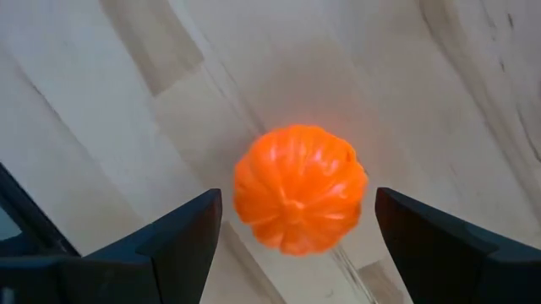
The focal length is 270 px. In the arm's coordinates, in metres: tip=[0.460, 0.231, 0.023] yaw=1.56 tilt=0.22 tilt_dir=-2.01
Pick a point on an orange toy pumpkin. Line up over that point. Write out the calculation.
Orange toy pumpkin: pixel (301, 190)
Spot straight below the gripper: (301, 199)
Error right in the image ≈ 0.001 m
Error up in the image ≈ 0.009 m
Image right, in the arm's axes = (cos(yaw), sin(yaw)) = (cos(1.56), sin(1.56)) = (0.011, 1.000)
Image up, in the arm's axes = (-sin(yaw), cos(yaw)) = (-1.000, 0.011)
Move = error right × image right + error up × image up = 0.001 × (0.011, 1.000) + 0.009 × (-1.000, 0.011) = (-0.009, 0.001) m
New position = tip + move = (0.460, 0.231) + (-0.009, 0.001) = (0.451, 0.232) m
Distance to move = √((-0.009)² + 0.001²) = 0.009 m
Already lined up (within 0.02 m)? 0.009 < 0.02, so yes
